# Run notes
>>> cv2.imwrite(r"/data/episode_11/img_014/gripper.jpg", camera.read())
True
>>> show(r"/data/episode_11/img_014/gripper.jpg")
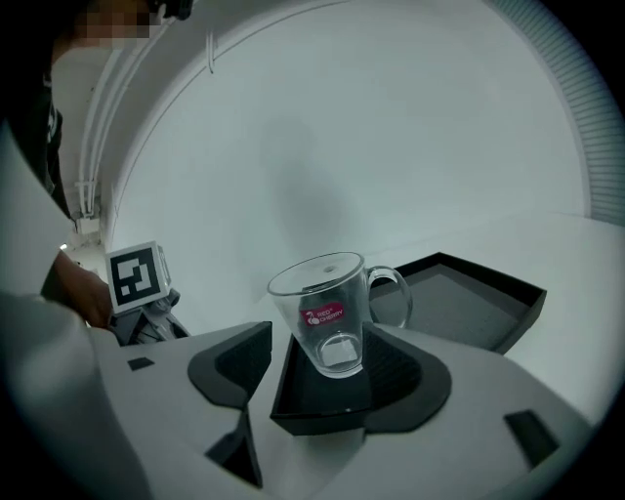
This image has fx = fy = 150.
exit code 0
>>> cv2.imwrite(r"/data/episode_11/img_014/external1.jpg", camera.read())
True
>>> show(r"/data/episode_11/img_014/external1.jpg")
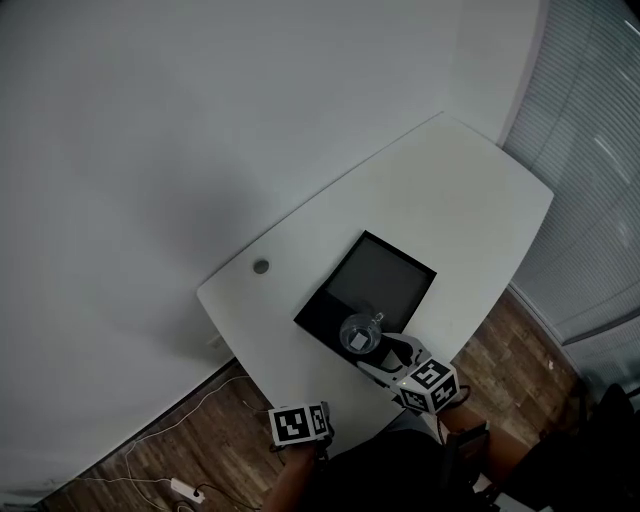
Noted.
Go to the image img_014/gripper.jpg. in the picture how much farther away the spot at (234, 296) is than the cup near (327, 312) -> Just about 37.2 centimetres.
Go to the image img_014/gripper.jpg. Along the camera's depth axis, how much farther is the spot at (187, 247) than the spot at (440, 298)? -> By about 22.9 centimetres.
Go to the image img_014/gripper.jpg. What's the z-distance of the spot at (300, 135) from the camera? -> The spot at (300, 135) sits about 34.3 centimetres away.
